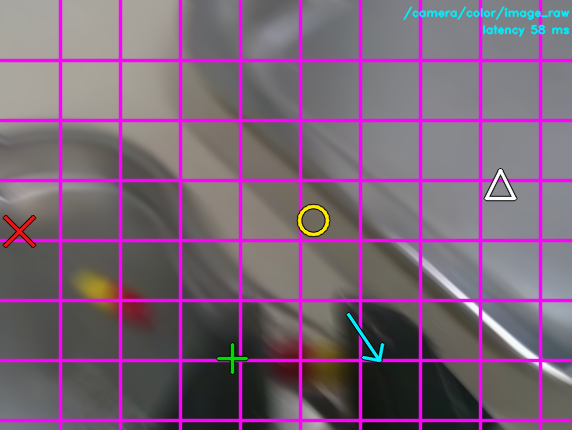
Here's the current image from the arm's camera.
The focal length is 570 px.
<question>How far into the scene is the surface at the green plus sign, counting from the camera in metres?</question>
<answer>0.074</answer>
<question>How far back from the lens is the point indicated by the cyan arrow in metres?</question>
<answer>0.074</answer>
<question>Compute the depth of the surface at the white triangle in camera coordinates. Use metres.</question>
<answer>0.199</answer>
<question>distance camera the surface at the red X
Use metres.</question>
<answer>0.180</answer>
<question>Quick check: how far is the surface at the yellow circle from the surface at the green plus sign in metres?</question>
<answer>0.115</answer>
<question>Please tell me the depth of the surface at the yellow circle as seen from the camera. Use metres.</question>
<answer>0.187</answer>
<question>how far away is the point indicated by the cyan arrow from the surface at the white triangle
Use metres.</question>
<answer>0.142</answer>
